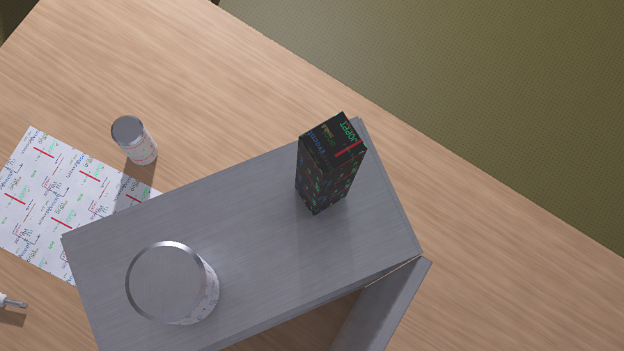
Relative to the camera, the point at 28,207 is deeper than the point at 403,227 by 49 cm.
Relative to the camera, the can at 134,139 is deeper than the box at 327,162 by 57 cm.
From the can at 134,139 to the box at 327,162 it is 64 cm.
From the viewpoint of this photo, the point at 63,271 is 116 cm away.
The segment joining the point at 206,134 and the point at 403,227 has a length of 62 cm.
